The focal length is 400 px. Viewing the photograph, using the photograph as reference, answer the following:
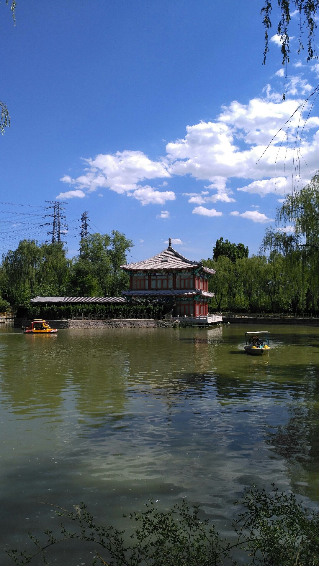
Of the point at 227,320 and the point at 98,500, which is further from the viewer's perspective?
the point at 227,320

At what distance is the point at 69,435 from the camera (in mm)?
7469

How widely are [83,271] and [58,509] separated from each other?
182ft

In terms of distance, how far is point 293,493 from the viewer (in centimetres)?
510

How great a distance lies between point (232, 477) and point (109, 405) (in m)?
4.76

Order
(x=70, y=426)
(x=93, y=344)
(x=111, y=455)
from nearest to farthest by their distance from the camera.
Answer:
(x=111, y=455) → (x=70, y=426) → (x=93, y=344)

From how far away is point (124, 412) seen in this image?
908 centimetres

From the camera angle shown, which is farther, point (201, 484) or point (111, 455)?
point (111, 455)

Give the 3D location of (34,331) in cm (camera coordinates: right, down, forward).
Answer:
(-1101, 428, 3531)

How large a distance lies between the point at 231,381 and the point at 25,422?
22.8ft

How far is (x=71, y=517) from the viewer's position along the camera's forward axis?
14.9 ft

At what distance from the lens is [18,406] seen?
384 inches

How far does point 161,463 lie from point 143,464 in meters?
0.27

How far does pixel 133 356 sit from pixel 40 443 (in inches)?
476

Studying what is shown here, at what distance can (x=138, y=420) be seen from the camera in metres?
8.41

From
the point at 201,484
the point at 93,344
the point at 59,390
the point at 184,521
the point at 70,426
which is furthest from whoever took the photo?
the point at 93,344

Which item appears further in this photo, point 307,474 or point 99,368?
point 99,368

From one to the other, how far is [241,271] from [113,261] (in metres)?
19.4

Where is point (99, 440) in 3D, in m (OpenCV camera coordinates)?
(-1.09, 2.84, 7.21)

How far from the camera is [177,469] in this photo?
19.3 feet

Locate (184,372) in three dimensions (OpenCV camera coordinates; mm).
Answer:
(932, 3305, 14672)

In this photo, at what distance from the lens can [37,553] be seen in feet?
12.1

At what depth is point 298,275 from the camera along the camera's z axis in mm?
27234
